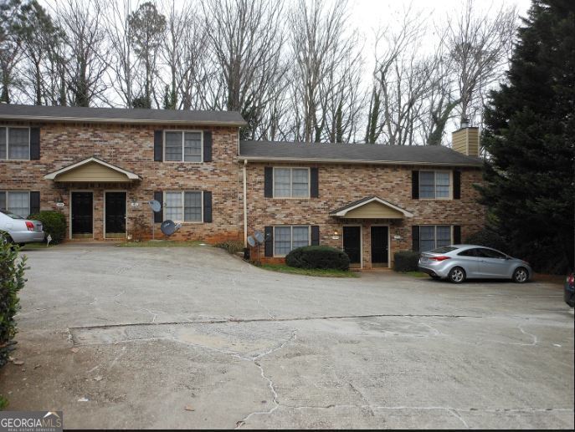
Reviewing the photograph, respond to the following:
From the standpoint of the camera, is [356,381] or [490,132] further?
[490,132]

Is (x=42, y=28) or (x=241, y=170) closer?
(x=241, y=170)

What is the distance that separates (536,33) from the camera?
9.62m

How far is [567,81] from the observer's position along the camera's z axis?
760cm

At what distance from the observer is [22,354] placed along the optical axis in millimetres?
4926

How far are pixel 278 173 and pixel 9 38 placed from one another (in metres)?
20.6

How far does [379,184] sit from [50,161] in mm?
15107

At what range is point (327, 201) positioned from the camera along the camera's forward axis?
19.7 metres

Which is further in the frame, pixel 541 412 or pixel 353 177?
pixel 353 177

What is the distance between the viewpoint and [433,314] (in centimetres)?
784

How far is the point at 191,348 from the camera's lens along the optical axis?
5.22 m

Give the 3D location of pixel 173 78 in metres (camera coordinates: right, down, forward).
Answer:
(-8.56, -10.39, 31.11)

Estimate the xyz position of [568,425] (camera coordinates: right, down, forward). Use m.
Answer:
(1.09, 0.81, 1.60)

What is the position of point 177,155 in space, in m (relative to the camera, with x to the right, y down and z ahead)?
(-5.07, -2.77, 18.98)

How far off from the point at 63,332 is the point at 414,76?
32.5 metres

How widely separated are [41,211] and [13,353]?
14.5m

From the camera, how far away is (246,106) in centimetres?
3183

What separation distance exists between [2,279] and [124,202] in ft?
49.4

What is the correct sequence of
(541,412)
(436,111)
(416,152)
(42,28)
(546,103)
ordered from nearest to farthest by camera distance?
(541,412)
(546,103)
(416,152)
(42,28)
(436,111)

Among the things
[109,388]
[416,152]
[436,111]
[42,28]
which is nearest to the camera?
[109,388]

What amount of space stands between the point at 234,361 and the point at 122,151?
1608cm

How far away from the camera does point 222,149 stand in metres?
19.2

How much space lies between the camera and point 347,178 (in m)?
19.9
